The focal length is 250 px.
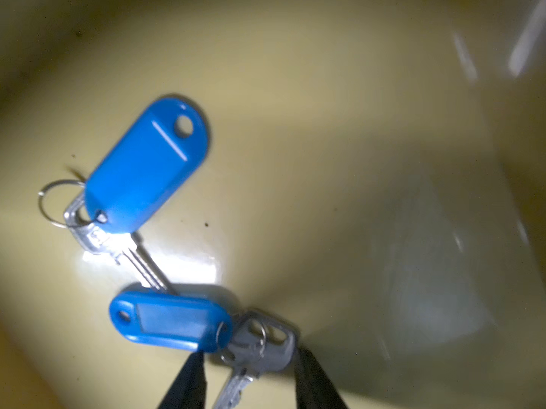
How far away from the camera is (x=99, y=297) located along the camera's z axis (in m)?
0.099

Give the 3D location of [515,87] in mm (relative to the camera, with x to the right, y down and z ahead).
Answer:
(63, -29, 77)

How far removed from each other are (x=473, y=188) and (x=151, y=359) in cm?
13.3

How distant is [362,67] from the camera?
0.076 metres

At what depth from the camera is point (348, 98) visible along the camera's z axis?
3.07 inches

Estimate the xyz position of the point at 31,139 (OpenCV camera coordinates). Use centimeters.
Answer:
(-8.7, -2.2, 8.2)

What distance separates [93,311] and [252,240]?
0.078 m

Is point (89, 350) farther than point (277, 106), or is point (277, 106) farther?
point (89, 350)

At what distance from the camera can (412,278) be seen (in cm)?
9.0

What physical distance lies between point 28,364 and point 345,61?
17.3cm

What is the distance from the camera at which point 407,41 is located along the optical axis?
0.075 m

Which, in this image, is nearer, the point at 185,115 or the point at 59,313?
the point at 185,115

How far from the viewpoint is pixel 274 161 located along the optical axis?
83 mm

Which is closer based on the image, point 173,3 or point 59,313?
point 173,3

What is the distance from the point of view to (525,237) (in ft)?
0.281

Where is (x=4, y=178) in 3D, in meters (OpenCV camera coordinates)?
(-0.102, -0.010, 0.085)

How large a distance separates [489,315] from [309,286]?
0.058 metres

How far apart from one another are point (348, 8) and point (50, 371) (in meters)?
0.179

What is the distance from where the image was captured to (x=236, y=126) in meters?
0.081

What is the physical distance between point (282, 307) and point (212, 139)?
62 mm

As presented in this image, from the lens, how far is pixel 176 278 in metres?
0.095
